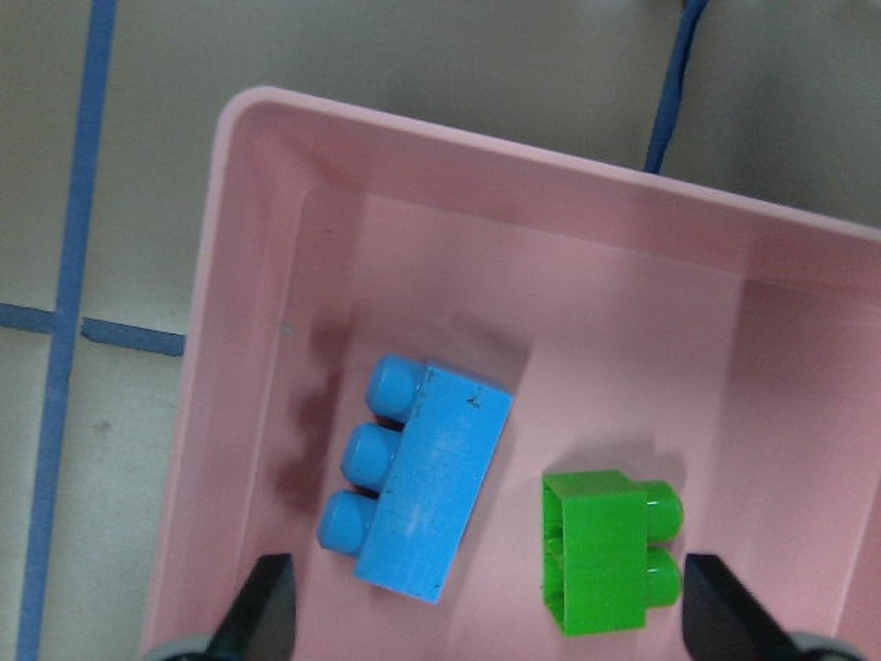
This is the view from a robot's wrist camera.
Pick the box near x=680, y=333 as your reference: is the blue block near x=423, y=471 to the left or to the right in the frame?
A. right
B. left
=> B. left
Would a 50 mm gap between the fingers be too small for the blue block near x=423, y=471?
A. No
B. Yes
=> B. Yes
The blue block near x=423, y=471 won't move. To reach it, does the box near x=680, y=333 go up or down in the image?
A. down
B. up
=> A. down
